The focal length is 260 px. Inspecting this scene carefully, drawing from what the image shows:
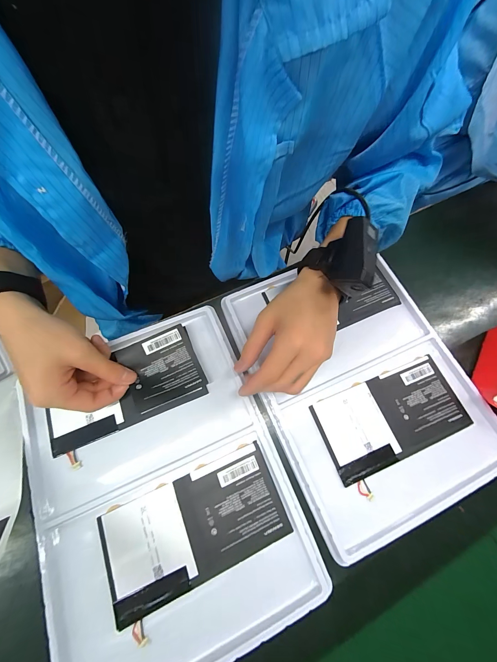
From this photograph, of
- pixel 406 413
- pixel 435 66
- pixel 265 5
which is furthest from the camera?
pixel 406 413

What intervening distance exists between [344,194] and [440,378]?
0.25 meters

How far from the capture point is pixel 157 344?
0.993 feet

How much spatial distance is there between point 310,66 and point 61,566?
0.45 metres

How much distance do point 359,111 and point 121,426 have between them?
0.37 metres

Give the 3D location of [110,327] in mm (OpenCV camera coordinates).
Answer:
(-220, -6, 411)

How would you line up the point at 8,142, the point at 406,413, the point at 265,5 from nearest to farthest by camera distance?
the point at 265,5
the point at 8,142
the point at 406,413

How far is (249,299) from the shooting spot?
1.174ft

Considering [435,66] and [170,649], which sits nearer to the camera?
[435,66]

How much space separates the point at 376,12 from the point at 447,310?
357mm

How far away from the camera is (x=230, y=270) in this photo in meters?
0.32

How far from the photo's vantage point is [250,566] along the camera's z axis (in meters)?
0.26

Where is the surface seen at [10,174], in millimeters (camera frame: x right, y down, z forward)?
(-149, -98, 158)

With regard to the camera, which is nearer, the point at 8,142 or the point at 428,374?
the point at 8,142

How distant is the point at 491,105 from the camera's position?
376 mm

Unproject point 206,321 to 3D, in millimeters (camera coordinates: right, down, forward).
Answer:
(-55, -13, 335)

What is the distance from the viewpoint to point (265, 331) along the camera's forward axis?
0.27 metres

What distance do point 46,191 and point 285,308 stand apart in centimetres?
20.8

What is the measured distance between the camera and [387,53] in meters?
0.17

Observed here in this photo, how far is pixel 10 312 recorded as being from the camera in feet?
0.80

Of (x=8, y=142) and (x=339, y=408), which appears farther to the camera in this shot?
(x=339, y=408)

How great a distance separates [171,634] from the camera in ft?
0.78

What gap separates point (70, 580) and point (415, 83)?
534 mm
